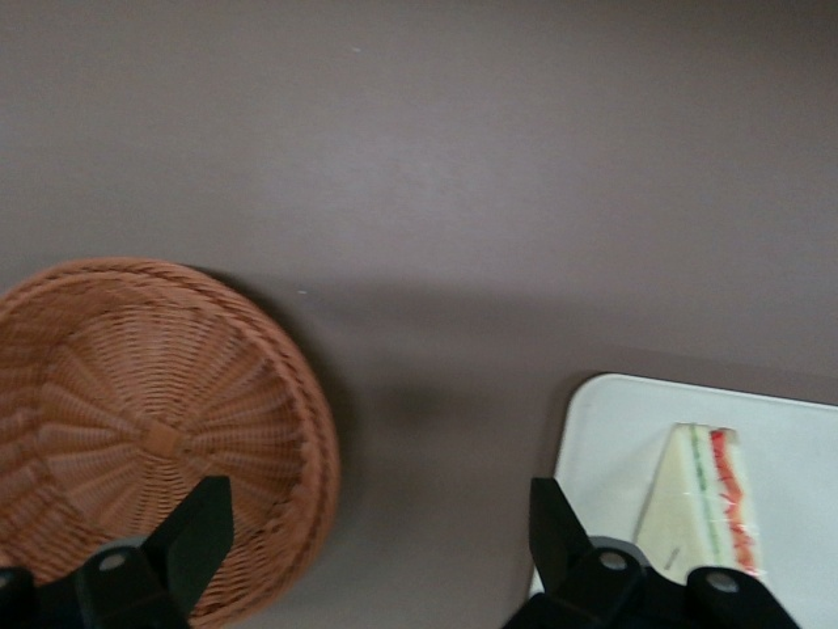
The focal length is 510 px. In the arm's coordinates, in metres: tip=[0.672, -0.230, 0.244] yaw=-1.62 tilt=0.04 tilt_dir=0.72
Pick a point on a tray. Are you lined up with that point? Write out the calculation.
Tray: at (616, 434)
Spot straight below the gripper: (413, 345)
Gap right in the image ~ 0.163 m
Gap up in the image ~ -0.074 m
Image right, in the arm's axes = (cos(yaw), sin(yaw)) = (cos(-1.62), sin(-1.62)) = (-0.049, -0.999)
Image up, in the arm's axes = (-sin(yaw), cos(yaw)) = (0.999, -0.049)
Move = gap right * image right + gap up * image up = 0.163 * (-0.049, -0.999) + (-0.074) * (0.999, -0.049) = (-0.082, -0.159) m
Goal = tip + move = (0.672, -0.230) + (-0.082, -0.159) = (0.590, -0.389) m
Length of the move = sqrt((-0.082)**2 + (-0.159)**2) = 0.179 m
Lined up (within 0.02 m)? 0.179 >= 0.02, so no
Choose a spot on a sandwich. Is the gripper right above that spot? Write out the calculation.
Sandwich: at (707, 503)
Spot straight below the gripper: (413, 345)
Gap right in the image ~ 0.221 m
Gap up in the image ~ -0.116 m
Image right, in the arm's axes = (cos(yaw), sin(yaw)) = (cos(-1.62), sin(-1.62)) = (-0.049, -0.999)
Image up, in the arm's axes = (-sin(yaw), cos(yaw)) = (0.999, -0.049)
Move = gap right * image right + gap up * image up = 0.221 * (-0.049, -0.999) + (-0.116) * (0.999, -0.049) = (-0.127, -0.215) m
Goal = tip + move = (0.672, -0.230) + (-0.127, -0.215) = (0.545, -0.445) m
Length of the move = sqrt((-0.127)**2 + (-0.215)**2) = 0.250 m
Lined up (within 0.02 m)? 0.250 >= 0.02, so no
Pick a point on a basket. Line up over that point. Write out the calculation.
Basket: at (145, 408)
Spot straight below the gripper: (413, 345)
Gap right in the image ~ -0.215 m
Gap up in the image ~ -0.048 m
Image right, in the arm's axes = (cos(yaw), sin(yaw)) = (cos(-1.62), sin(-1.62)) = (-0.049, -0.999)
Image up, in the arm's axes = (-sin(yaw), cos(yaw)) = (0.999, -0.049)
Move = gap right * image right + gap up * image up = -0.215 * (-0.049, -0.999) + (-0.048) * (0.999, -0.049) = (-0.037, 0.217) m
Goal = tip + move = (0.672, -0.230) + (-0.037, 0.217) = (0.635, -0.013) m
Length of the move = sqrt((-0.037)**2 + 0.217**2) = 0.220 m
Lined up before moving (within 0.02 m)? 0.220 >= 0.02, so no
